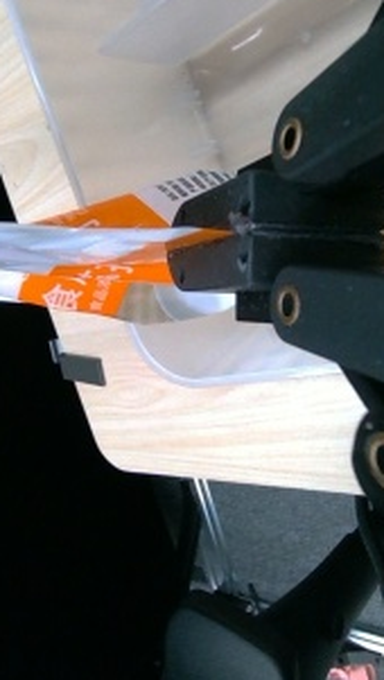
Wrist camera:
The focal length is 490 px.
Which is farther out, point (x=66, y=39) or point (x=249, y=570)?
point (x=249, y=570)

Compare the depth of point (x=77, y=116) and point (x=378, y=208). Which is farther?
point (x=77, y=116)

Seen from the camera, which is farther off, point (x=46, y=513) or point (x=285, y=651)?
point (x=46, y=513)

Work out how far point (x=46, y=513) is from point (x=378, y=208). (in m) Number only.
0.959

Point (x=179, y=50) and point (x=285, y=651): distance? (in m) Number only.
0.330

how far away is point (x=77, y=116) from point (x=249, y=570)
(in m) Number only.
1.341

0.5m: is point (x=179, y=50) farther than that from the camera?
no

